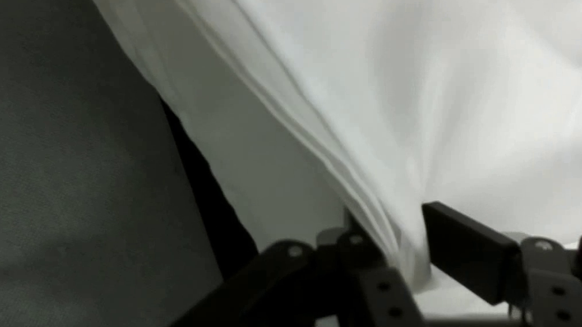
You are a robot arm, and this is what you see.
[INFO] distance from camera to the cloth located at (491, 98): 0.19 metres
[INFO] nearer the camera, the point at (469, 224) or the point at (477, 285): The point at (477, 285)
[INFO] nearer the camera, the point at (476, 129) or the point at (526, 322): The point at (526, 322)
